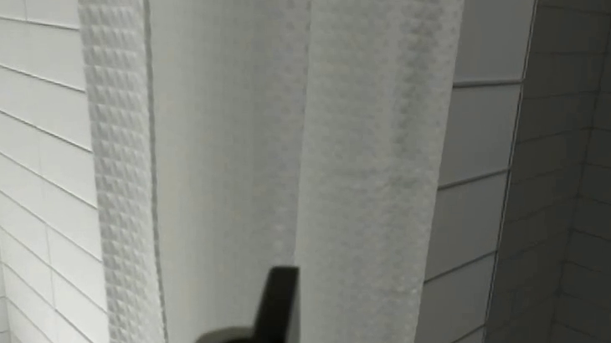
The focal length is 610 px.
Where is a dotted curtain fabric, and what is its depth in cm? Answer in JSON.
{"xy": [271, 63], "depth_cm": 29.4}
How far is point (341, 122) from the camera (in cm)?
36.6
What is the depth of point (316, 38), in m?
0.350
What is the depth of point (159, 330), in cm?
33.5
